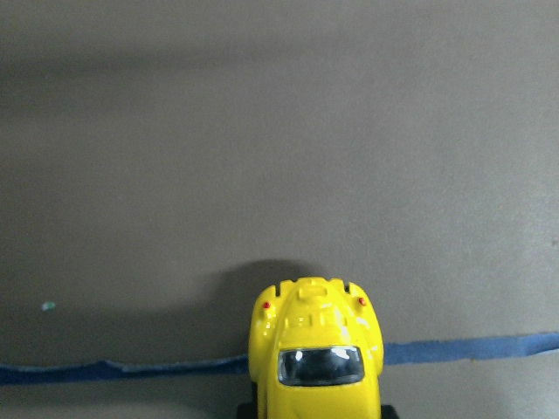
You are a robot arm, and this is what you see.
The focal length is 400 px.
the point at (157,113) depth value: 16.0 centimeters.
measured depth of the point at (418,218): 16.7 centimeters.
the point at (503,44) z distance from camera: 16.3 centimeters.
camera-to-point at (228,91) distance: 16.0 centimeters.
